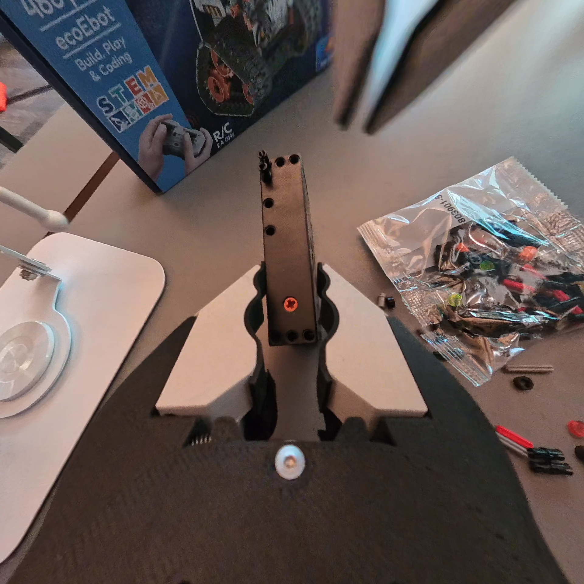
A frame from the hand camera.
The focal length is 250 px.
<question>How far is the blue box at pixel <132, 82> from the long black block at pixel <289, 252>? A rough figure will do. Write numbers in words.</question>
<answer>Eighteen centimetres.</answer>
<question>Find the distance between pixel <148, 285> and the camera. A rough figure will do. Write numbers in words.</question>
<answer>Twenty-one centimetres.</answer>
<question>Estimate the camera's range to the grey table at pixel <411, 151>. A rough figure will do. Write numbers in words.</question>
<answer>Twenty-two centimetres.</answer>
